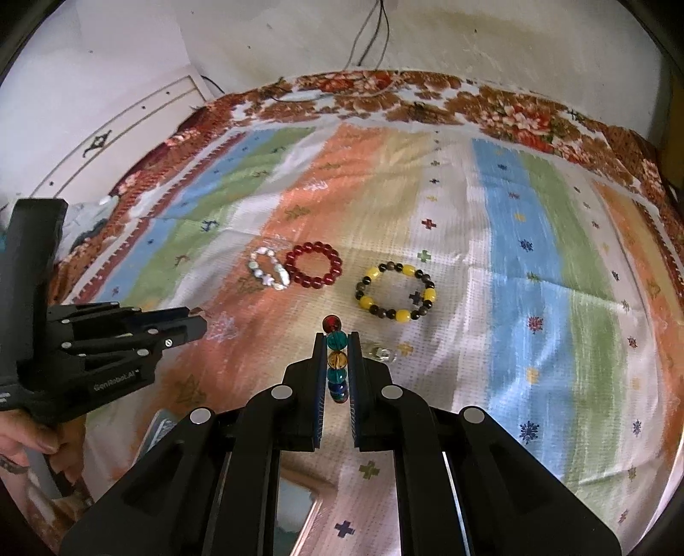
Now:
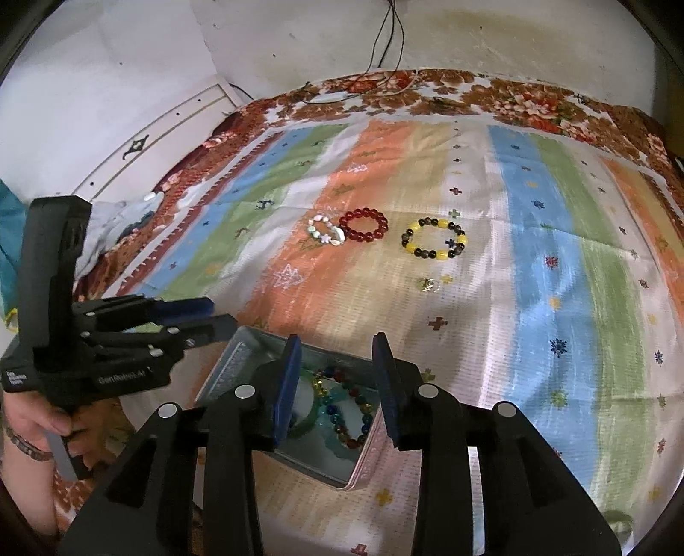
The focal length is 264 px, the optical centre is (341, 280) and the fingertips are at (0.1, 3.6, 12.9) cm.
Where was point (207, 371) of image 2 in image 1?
[141, 433]
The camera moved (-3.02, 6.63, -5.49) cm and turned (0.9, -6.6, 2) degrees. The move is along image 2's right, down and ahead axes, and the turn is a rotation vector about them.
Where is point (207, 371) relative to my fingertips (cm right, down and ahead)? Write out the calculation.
Match in image 1: (141, 433)
Lens distortion: too large to triangulate
Depth by eye ≈ 26.5 cm
Right of the camera ≈ -15.6 cm
Down from the camera ≈ 10.6 cm
From the fingertips = (right, down, depth) - fingertips = (-15.6, 10.6, 26.5) - (0.1, 3.6, 12.9) = (-15.7, 7.0, 13.6) cm
Would the fingertips close on that exact spot? no
